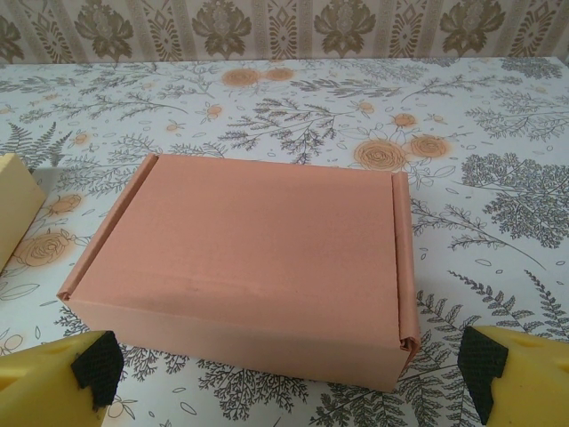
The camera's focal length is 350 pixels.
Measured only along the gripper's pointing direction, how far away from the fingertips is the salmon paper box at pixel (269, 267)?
Close to 6.2 centimetres.

